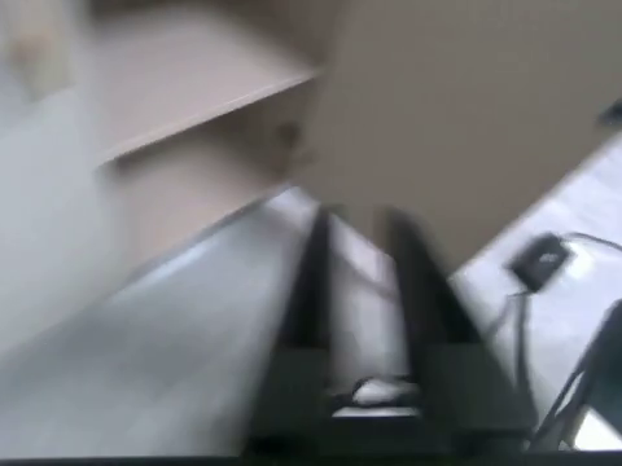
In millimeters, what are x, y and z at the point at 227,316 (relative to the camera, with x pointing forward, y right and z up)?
(833, -162, -164)

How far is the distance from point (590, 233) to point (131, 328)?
1269 millimetres

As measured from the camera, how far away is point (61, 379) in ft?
2.259

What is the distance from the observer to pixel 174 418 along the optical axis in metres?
0.719

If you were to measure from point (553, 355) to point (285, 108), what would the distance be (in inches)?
33.34

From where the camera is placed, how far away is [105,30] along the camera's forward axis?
60.8 cm

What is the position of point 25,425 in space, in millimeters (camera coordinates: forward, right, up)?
(646, -431, -291)

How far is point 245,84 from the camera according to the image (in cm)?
63.2

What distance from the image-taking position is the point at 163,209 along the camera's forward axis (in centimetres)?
80.6

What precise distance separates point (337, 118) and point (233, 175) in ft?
0.872

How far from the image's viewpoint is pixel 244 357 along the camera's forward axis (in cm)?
80.8

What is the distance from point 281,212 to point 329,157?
0.698 ft

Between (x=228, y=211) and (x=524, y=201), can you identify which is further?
(x=228, y=211)

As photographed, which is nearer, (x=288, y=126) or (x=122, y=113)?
(x=122, y=113)

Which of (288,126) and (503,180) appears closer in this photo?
(503,180)

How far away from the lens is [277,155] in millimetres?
930

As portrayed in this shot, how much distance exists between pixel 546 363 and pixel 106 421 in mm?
925

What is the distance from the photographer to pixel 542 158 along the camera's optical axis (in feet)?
1.795

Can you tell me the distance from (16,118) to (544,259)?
1133mm

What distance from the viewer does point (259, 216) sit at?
37.52 inches

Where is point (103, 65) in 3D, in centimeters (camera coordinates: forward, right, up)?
(57.3, -27.6, 22.4)
